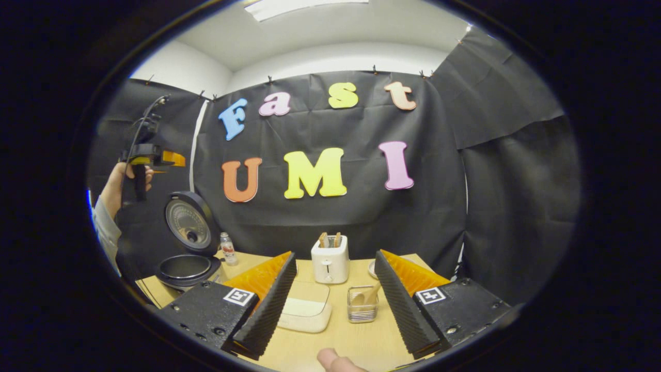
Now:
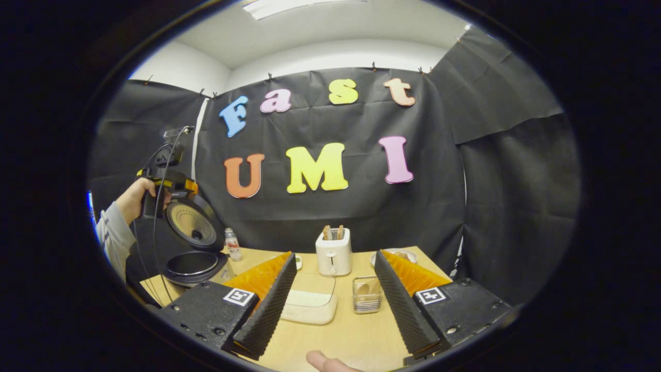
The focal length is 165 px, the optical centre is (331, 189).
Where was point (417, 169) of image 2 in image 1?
[418, 175]
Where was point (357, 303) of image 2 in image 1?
[351, 312]
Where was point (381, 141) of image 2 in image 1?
[381, 146]
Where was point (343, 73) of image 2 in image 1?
[343, 76]
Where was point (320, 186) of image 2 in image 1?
[318, 192]
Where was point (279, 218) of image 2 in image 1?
[275, 223]
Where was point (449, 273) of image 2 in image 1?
[449, 279]
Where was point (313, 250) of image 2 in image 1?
[309, 257]
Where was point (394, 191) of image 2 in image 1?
[394, 197]
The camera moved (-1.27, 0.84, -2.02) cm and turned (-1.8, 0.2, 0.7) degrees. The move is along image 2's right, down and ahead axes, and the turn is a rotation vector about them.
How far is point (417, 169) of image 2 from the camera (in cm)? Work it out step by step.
Match in image 1: (418, 175)
Lens distortion: too large to triangulate
Depth ≈ 86.4 cm
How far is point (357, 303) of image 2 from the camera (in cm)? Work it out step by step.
Match in image 1: (351, 312)
Lens distortion: too large to triangulate
Depth ≈ 32.9 cm
